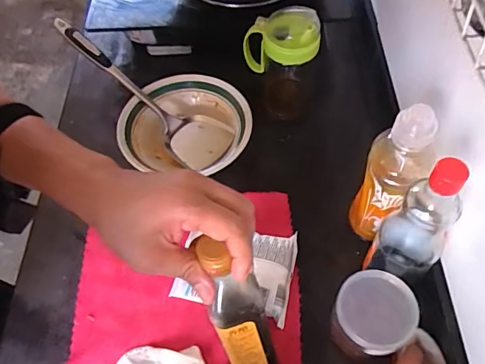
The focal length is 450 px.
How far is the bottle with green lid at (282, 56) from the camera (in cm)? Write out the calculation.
Opposite edges: (297, 6), (273, 117)
True size ≈ 17.7 cm
Size in pixels = √((297 − 273)² + (117 − 6)²) = 114 px
Depth = focal length × true size / size in pixels = 450 × 17.7 / 114 = 69.9 cm
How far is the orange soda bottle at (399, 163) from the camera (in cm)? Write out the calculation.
Opposite edges: (437, 119), (348, 220)
True size ≈ 15.5 cm
Size in pixels = √((437 − 348)² + (220 − 119)²) = 135 px
Depth = focal length × true size / size in pixels = 450 × 15.5 / 135 = 51.7 cm
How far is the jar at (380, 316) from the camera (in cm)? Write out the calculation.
Opposite edges: (375, 269), (375, 363)
True size ≈ 10.9 cm
Size in pixels = 363 − 269 = 94 px
Depth = focal length × true size / size in pixels = 450 × 10.9 / 94 = 52.2 cm
